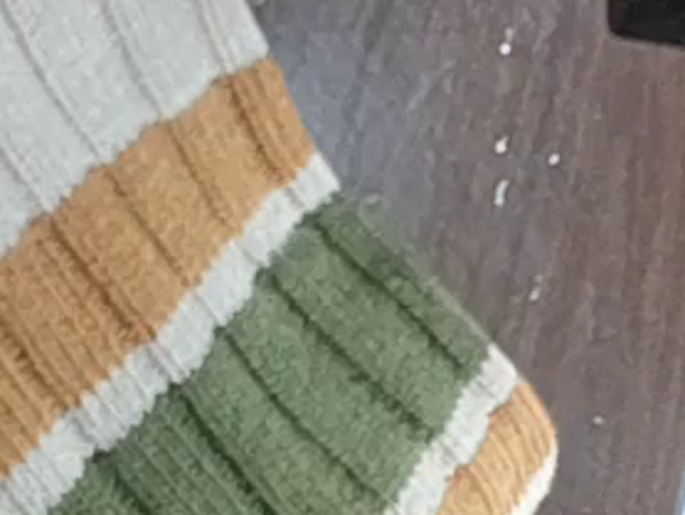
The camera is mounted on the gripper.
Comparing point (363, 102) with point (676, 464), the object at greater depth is point (676, 464).
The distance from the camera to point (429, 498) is 0.106 m.
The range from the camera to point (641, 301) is 0.210 m.
